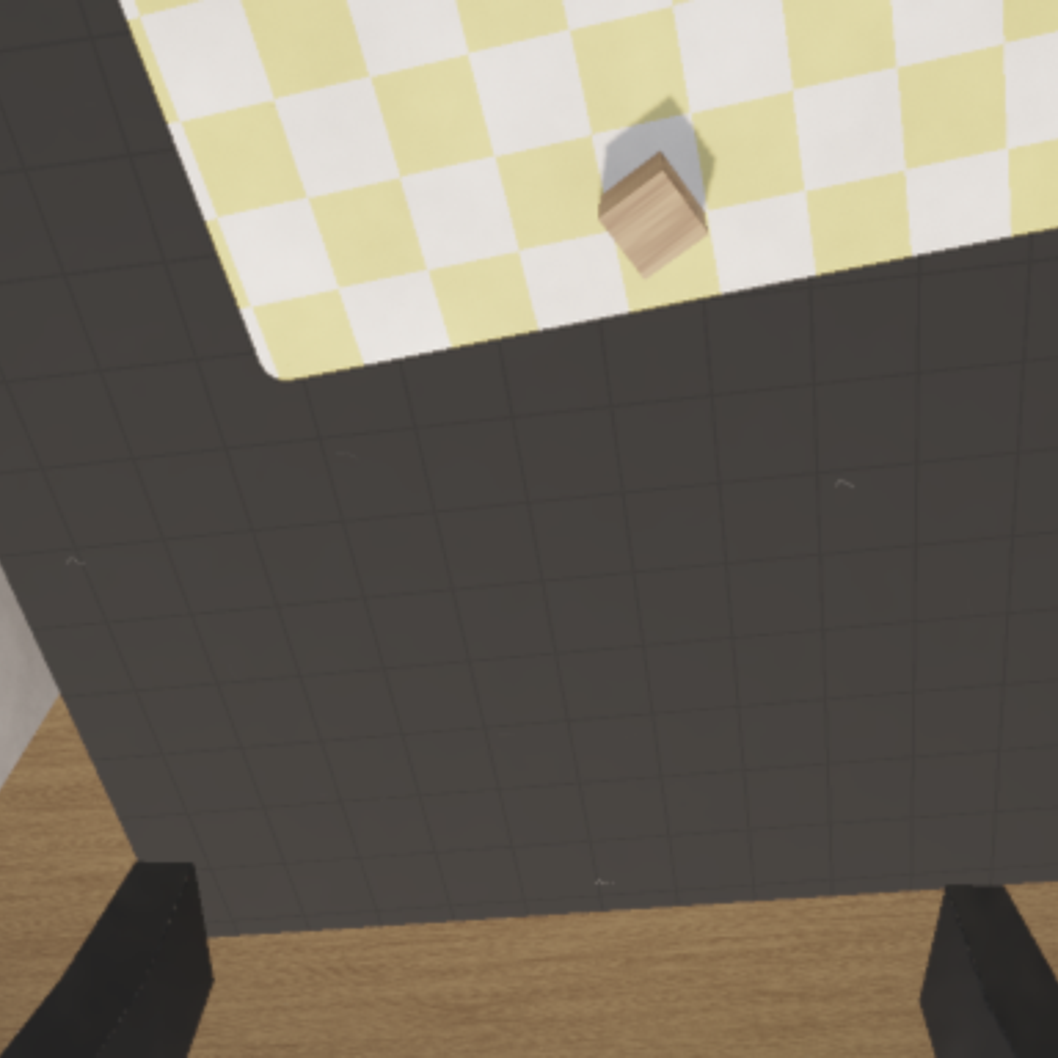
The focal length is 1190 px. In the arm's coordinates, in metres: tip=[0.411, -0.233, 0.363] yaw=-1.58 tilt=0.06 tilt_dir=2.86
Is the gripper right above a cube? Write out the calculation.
Cube: at (651, 216)
Spot straight below the gripper: (603, 188)
Offset right in the picture ≈ 0.016 m
Offset up in the picture ≈ -0.001 m
Picture right, in the arm's axes = (cos(yaw), sin(yaw)) = (cos(-1.58), sin(-1.58)) = (-0.009, -1.000)
Picture up, in the arm's axes = (-sin(yaw), cos(yaw)) = (1.000, -0.009)
Move = offset right × picture right + offset up × picture up = 0.016 × (-0.009, -1.000) + (-0.001) × (1.000, -0.009) = (-0.001, -0.016) m
Target = tip + move = (0.411, -0.233) + (-0.001, -0.016) = (0.410, -0.249) m
Length of the move = √((-0.001)² + (-0.016)²) = 0.016 m
Lined up (within 0.02 m)? 0.016 < 0.02, so yes
